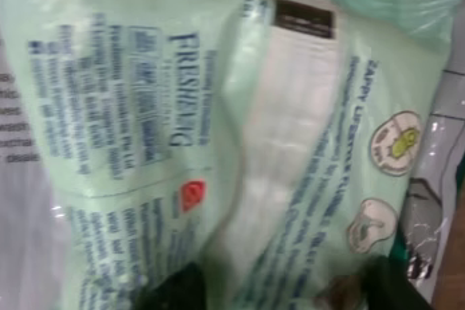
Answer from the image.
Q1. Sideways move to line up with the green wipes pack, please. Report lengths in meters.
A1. About 0.010 metres left.

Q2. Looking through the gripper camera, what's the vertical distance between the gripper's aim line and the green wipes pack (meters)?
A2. Jog 0.045 metres up.

